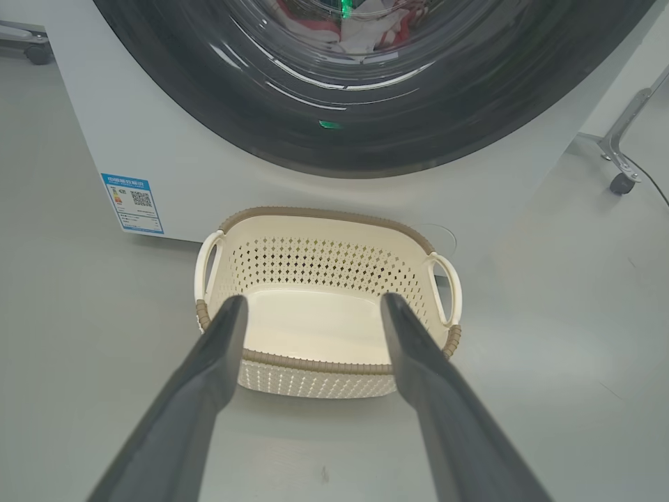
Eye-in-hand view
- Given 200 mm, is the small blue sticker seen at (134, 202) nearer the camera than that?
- no
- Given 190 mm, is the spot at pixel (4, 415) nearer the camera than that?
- no
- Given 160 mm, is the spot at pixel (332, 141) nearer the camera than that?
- no
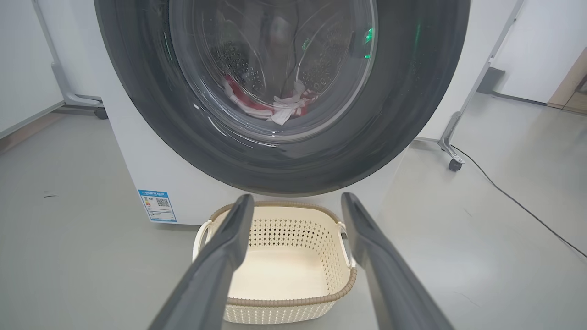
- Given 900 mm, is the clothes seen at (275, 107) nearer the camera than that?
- yes
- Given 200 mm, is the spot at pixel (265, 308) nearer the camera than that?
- no
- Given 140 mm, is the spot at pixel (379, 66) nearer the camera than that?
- no
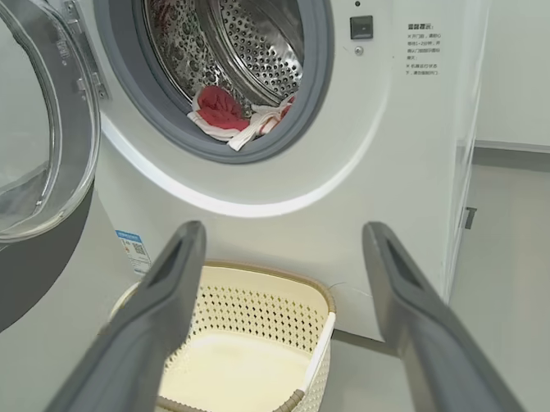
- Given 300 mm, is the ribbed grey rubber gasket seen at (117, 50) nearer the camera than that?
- no
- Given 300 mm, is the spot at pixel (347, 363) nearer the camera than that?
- no
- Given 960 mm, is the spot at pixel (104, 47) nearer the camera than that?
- yes
